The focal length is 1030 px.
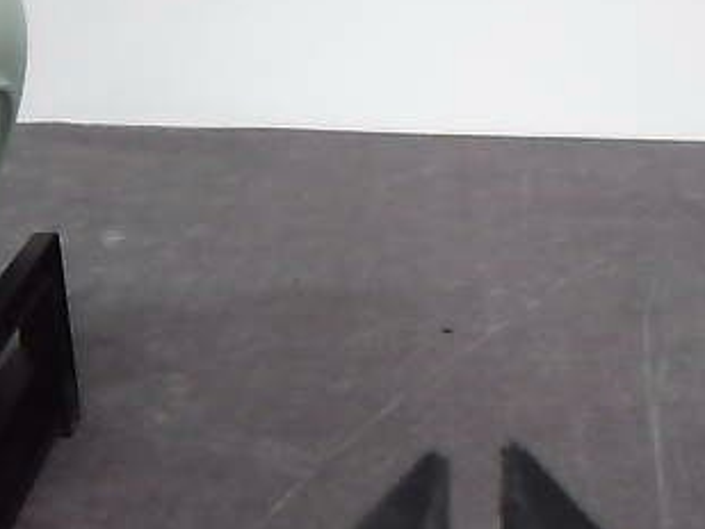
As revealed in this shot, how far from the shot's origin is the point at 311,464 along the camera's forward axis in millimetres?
384

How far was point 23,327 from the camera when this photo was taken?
1.201ft

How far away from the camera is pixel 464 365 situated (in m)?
0.448

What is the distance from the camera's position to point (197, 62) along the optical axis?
2.398 feet

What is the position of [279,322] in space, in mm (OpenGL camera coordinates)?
(-33, -27, -481)

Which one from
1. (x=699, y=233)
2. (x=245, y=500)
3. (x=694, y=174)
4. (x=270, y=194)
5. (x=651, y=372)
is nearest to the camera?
(x=245, y=500)

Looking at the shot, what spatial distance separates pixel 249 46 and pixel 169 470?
40.9 cm

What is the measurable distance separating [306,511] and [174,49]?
0.449 meters

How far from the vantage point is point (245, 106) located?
742mm

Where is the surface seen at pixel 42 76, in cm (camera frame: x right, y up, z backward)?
(-21.2, 13.0, -74.2)

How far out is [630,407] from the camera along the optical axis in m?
0.417

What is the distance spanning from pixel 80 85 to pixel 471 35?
0.273m

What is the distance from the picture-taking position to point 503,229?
58.2cm

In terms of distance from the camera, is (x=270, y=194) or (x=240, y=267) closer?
(x=240, y=267)

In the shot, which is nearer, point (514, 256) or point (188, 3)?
point (514, 256)

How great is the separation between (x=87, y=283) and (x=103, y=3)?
0.277 m

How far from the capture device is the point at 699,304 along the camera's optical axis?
0.501 meters

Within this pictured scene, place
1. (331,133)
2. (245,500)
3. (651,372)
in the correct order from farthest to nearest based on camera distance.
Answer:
(331,133) > (651,372) > (245,500)

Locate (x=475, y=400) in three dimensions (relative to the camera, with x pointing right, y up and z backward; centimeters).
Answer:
(5.1, -5.6, -42.3)

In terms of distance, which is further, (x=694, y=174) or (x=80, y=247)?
(x=694, y=174)

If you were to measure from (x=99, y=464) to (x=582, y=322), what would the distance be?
226 mm

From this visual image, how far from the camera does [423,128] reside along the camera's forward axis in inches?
29.20

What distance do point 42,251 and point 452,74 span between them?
1.368ft
